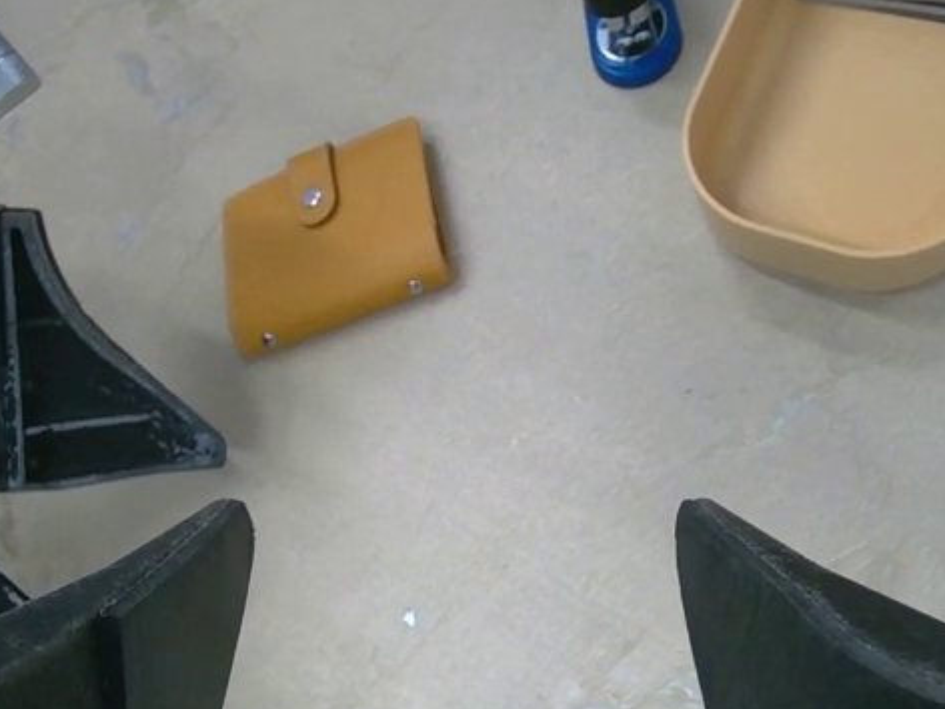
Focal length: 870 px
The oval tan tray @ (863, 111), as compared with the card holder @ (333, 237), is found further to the right in the image.
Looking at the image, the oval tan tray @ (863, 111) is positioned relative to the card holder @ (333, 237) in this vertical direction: up.
